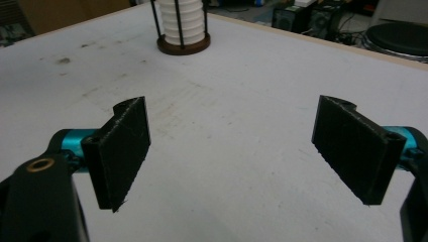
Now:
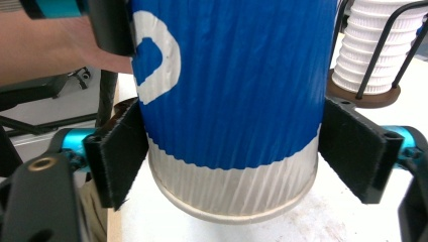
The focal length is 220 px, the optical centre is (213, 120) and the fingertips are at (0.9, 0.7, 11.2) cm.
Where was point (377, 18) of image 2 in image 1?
out of view
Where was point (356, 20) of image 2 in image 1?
out of view
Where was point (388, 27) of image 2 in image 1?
out of view
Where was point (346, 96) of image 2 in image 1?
[176, 49]
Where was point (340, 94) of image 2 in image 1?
[172, 48]
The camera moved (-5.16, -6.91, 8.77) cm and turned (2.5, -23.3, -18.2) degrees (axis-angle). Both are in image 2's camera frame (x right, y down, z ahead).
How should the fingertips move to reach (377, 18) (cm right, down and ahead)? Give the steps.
Match in image 1: out of view, so can't triangulate
Estimated depth ≈ 25.1 cm
Right of the camera ≈ 18.8 cm
Down from the camera ≈ -11.8 cm
Offset = (right, down, depth) - fingertips = (18.8, -11.8, 25.1) - (0.9, 0.7, 11.2) = (17.9, -12.5, 13.9) cm
Would closing now pinch that exact spot? no
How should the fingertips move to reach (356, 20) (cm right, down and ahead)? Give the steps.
Match in image 1: out of view, so can't triangulate
Estimated depth ≈ 27.1 cm
Right of the camera ≈ 17.8 cm
Down from the camera ≈ -12.5 cm
Offset = (right, down, depth) - fingertips = (17.8, -12.5, 27.1) - (0.9, 0.7, 11.2) = (16.9, -13.2, 15.9) cm
Would closing now pinch that exact spot? no
